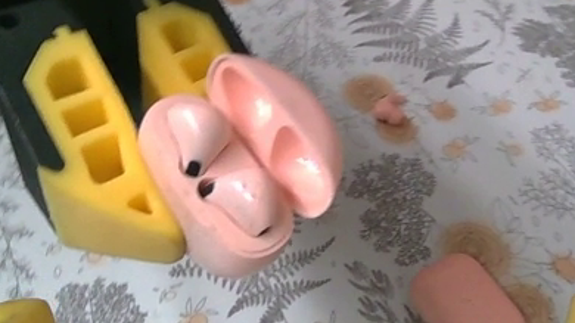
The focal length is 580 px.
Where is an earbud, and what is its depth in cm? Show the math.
Location: (201, 130)
Opposite edges: (192, 101), (210, 162)
Span in the image = √((210 - 192)² + (162 - 101)²) = 64 px
True span ≈ 1.5 cm
Distance = focal length · true span / span in the image = 580 · 1.5 / 64 = 13.6 cm
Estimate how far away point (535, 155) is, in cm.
39.5
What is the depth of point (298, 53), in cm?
47.9
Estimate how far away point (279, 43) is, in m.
0.490
